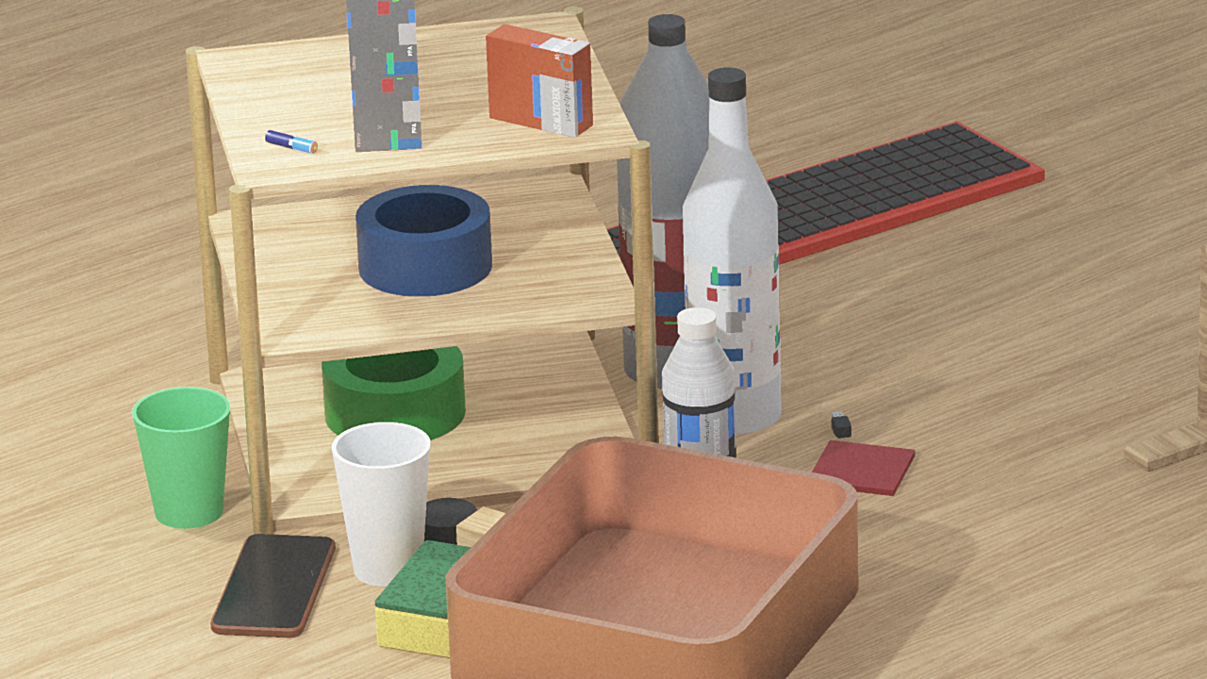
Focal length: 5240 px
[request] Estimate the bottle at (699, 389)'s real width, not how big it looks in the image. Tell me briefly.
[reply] 0.2 feet
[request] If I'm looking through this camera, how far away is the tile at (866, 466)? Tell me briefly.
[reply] About 13.7 feet from the camera.
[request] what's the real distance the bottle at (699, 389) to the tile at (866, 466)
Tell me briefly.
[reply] Approximately 0.6 feet.
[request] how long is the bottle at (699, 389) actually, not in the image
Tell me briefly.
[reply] Probably 0.4 feet.
